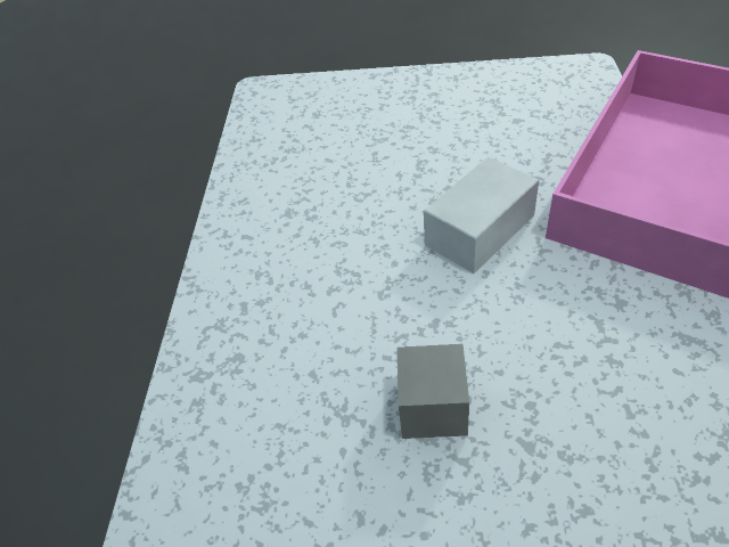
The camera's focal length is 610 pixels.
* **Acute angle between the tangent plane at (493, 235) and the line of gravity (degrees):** 0 degrees
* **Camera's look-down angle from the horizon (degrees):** 48 degrees
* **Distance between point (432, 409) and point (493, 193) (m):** 0.176m
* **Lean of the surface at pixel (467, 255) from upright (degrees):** 0 degrees
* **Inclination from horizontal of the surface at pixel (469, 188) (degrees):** 0 degrees
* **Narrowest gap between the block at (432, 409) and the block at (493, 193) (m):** 0.087m
